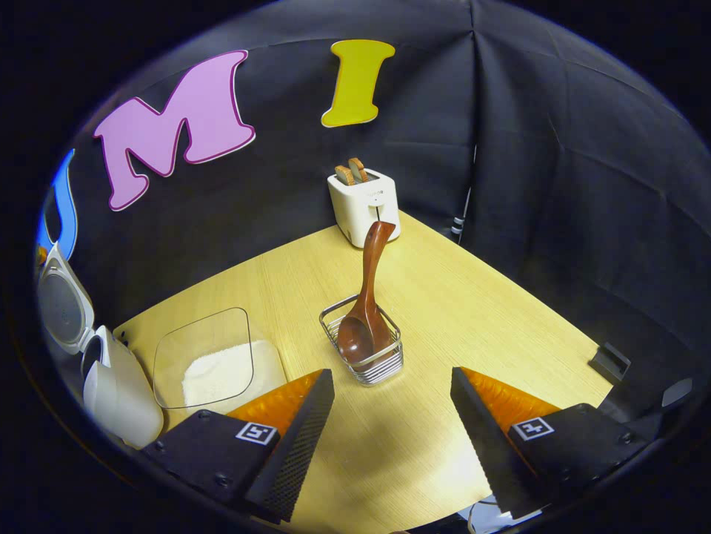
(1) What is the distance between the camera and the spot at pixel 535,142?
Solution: About 40.3 cm from the camera.
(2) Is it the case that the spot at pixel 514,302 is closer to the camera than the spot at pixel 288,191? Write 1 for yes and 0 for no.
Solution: 1
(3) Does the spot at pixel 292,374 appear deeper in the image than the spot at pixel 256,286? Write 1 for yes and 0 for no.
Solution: 0
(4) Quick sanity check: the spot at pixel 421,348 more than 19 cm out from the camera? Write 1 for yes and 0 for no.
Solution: 1
